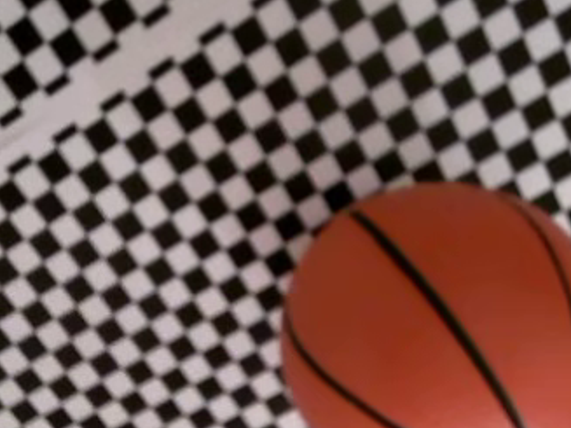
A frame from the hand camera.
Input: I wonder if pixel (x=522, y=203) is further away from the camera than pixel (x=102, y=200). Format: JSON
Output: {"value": false}
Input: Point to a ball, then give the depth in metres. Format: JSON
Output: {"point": [447, 341], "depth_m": 0.099}
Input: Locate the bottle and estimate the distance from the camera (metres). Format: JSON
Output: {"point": null, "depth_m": null}
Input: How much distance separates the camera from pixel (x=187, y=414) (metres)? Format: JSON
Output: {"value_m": 0.151}
